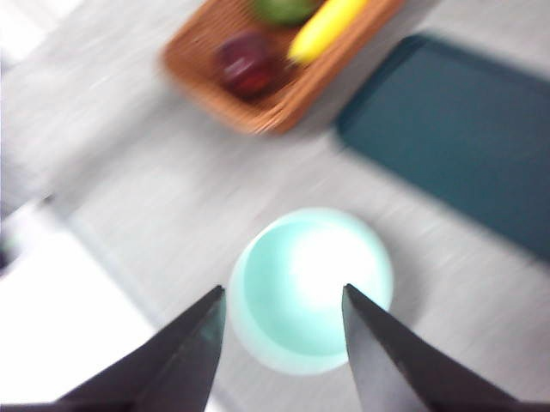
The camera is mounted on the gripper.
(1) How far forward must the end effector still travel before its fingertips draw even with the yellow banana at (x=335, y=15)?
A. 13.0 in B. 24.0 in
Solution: A. 13.0 in
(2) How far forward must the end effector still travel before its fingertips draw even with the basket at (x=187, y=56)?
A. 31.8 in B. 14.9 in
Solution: B. 14.9 in
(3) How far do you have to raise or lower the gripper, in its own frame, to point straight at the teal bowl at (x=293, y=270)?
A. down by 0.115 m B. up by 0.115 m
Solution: A. down by 0.115 m
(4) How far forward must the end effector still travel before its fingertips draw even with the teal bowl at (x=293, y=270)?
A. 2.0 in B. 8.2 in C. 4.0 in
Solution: B. 8.2 in
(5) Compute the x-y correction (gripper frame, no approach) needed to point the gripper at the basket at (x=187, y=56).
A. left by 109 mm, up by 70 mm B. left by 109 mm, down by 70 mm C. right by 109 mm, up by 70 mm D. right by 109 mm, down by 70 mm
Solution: A. left by 109 mm, up by 70 mm
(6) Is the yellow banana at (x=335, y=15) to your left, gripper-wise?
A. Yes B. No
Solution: B. No
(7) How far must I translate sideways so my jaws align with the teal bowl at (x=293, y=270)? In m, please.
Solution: right by 0.010 m
